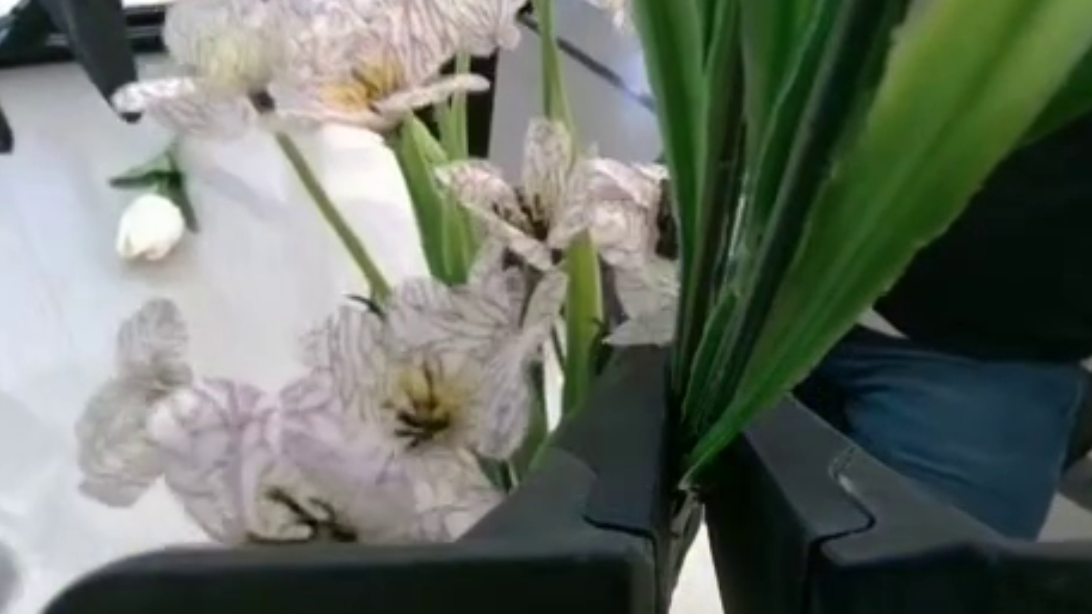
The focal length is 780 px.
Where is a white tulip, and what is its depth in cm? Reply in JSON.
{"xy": [151, 230], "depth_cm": 47.8}
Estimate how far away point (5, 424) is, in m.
0.38
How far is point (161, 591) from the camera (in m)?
0.04
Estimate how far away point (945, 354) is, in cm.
81.9
